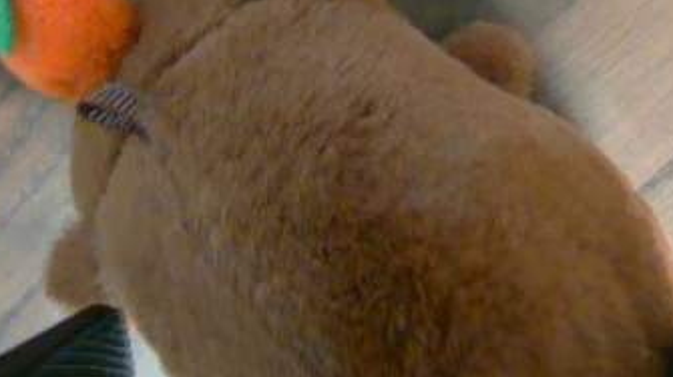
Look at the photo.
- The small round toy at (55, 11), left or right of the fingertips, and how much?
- Left: 48 mm
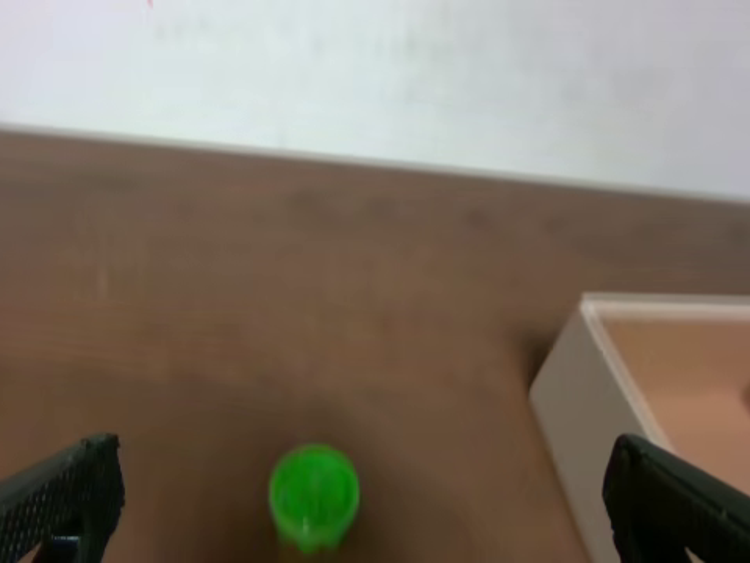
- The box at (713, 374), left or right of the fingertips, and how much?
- Right: 274 mm
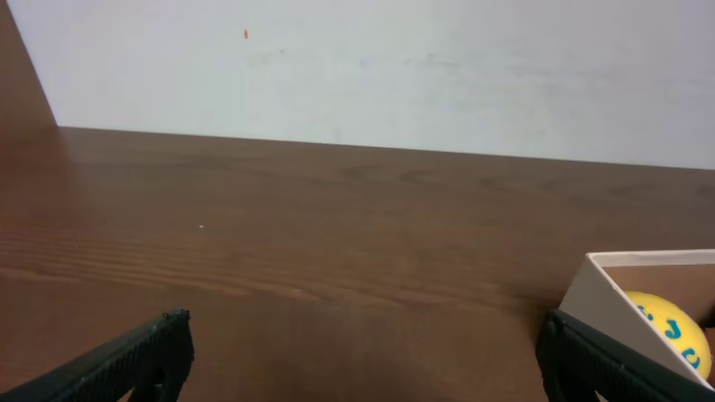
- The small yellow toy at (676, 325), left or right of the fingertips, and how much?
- Right: 181 mm
